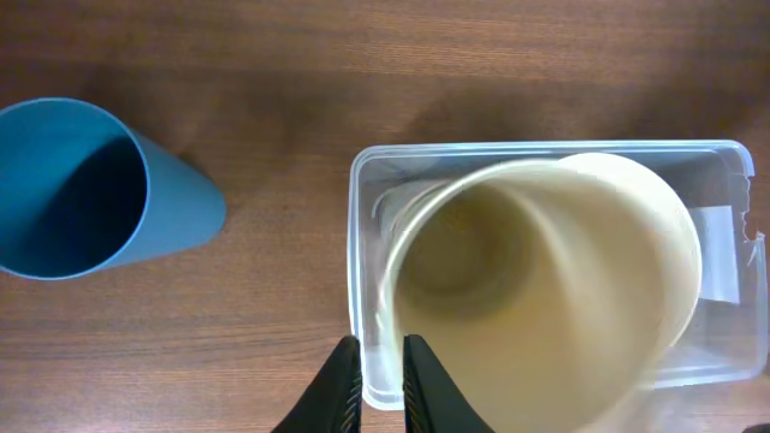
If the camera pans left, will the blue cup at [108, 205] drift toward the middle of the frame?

Yes.

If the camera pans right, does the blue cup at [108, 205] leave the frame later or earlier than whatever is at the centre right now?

Earlier.

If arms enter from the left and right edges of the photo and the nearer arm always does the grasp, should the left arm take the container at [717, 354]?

No.

